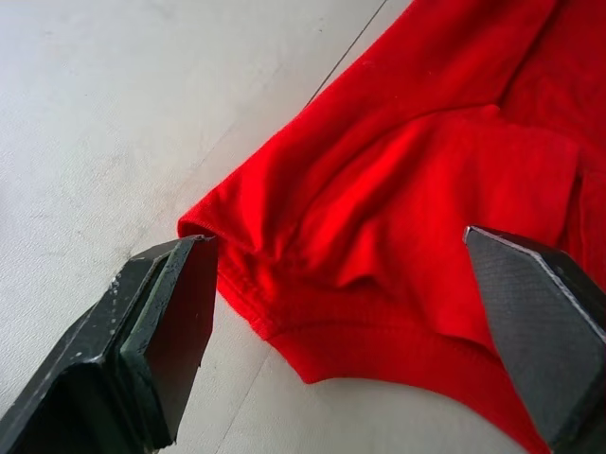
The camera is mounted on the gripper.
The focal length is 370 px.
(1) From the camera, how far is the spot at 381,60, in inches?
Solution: Around 6.6 in.
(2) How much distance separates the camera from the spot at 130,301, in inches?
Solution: Around 2.5 in.
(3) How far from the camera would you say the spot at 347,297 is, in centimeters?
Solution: Around 12.7 cm.
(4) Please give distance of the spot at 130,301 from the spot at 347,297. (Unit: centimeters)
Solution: Around 7.8 cm.
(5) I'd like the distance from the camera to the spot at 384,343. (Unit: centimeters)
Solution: Around 13.2 cm.
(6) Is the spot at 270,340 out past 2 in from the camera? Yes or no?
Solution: Yes.
